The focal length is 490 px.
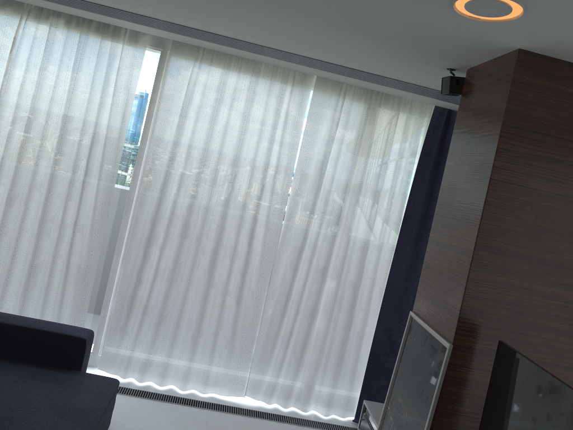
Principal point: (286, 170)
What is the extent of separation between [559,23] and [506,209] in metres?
0.81

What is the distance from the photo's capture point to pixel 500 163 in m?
2.19

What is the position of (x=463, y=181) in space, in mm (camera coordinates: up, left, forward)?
(-51, -871, 2439)

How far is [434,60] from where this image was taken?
8.77 ft

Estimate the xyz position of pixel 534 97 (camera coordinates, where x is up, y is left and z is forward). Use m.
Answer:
(0.33, -1.11, 2.20)

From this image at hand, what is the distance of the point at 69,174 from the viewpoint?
3712 millimetres

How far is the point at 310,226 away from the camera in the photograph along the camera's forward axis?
3799 mm

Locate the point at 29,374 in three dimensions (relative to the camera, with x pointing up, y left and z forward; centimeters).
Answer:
(-117, 148, 284)

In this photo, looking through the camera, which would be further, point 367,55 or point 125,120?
point 125,120

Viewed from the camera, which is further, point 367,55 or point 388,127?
point 388,127

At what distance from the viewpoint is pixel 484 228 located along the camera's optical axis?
219 centimetres

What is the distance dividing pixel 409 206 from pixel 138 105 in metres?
2.25

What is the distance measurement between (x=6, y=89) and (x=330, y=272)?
276 cm

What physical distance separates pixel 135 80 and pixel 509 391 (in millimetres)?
3098

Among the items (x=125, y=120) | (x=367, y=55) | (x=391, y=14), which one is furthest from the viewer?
(x=125, y=120)

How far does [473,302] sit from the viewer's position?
86.3 inches

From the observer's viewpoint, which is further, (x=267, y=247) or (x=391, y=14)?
(x=267, y=247)

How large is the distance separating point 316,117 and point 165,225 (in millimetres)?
1414

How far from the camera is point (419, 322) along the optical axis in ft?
8.30

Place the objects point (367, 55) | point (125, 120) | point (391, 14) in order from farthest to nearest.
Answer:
point (125, 120), point (367, 55), point (391, 14)

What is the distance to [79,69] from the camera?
3.64 m

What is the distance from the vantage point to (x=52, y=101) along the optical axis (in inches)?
144

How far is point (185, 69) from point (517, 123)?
2.41m
